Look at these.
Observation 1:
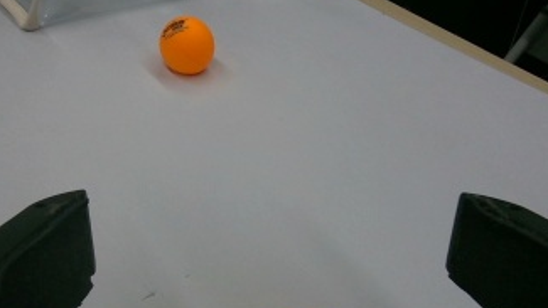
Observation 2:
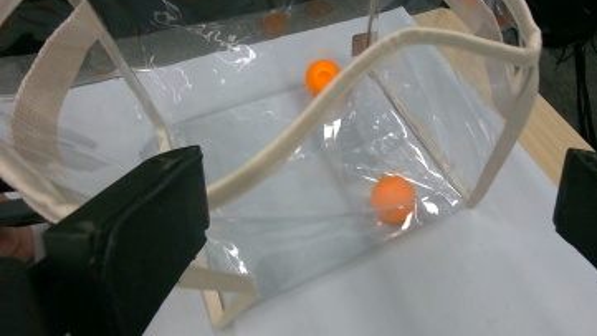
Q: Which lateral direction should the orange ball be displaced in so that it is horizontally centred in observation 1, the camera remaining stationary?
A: Right
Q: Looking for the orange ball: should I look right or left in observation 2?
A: Right
